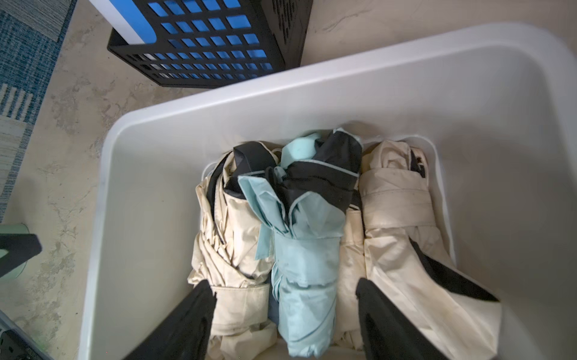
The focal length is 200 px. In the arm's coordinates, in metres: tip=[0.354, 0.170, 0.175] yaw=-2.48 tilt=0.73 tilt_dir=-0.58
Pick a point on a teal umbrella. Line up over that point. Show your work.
Teal umbrella: pixel (307, 248)
Where the gripper would land: (308, 270)
Offset right in the picture ≈ 0.000 m
Offset up in the picture ≈ 0.015 m
Picture right, in the arm's axes = (cos(yaw), sin(yaw)) = (cos(-2.48), sin(-2.48)) = (-0.789, -0.614)
Picture up, in the arm's axes = (-sin(yaw), cos(yaw)) = (0.614, -0.789)
Move = offset right × picture right + offset up × picture up = 0.000 × (-0.789, -0.614) + 0.015 × (0.614, -0.789) = (0.009, -0.012) m
Goal = tip + move = (0.354, 0.170) + (0.009, -0.012) = (0.363, 0.158) m
Distance to move = √(0.009² + (-0.012)²) = 0.015 m
Lined up already (within 0.02 m)? 0.015 < 0.02, so yes
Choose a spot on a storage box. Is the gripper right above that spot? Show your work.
Storage box: pixel (312, 93)
Where the gripper would land: (308, 270)
Offset right in the picture ≈ 0.011 m
Offset up in the picture ≈ 0.112 m
Picture right, in the arm's axes = (cos(yaw), sin(yaw)) = (cos(-2.48), sin(-2.48)) = (-0.789, -0.614)
Picture up, in the arm's axes = (-sin(yaw), cos(yaw)) = (0.614, -0.789)
Move = offset right × picture right + offset up × picture up = 0.011 × (-0.789, -0.614) + 0.112 × (0.614, -0.789) = (0.060, -0.095) m
Goal = tip + move = (0.354, 0.170) + (0.060, -0.095) = (0.414, 0.075) m
Distance to move = √(0.060² + (-0.095)²) = 0.112 m
Lined up (within 0.02 m)? 0.112 ≥ 0.02, so no
